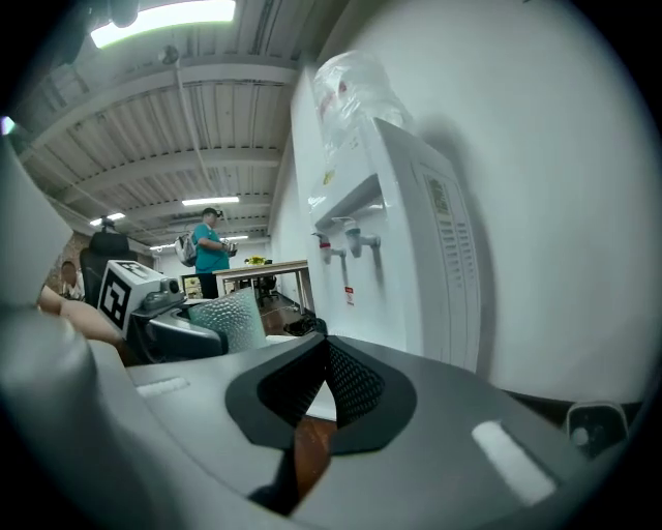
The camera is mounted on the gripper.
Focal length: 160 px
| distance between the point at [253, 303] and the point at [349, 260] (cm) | 24.0 |
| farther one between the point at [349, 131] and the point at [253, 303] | point at [349, 131] |
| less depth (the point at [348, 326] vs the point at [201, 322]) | point at [201, 322] |
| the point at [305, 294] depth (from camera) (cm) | 232.8 |
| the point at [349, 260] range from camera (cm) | 36.1 |
